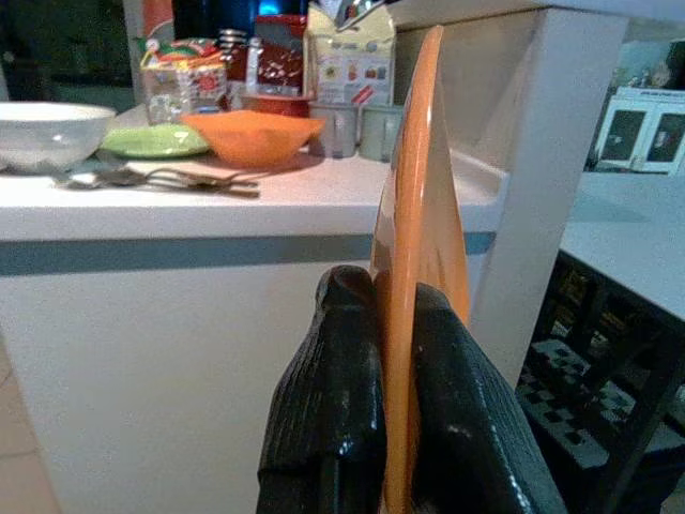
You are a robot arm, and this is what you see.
the point at (384, 121)–the plate seen at (422, 181) distance (cm) ... 62.1
est. distance the point at (368, 323) to the point at (21, 387) (cm) ... 58.9
sensor-to-point at (90, 339) distance (cm) ... 48.6
shallower of the plate seen at (422, 181) and the point at (364, 54) ... plate seen at (422, 181)
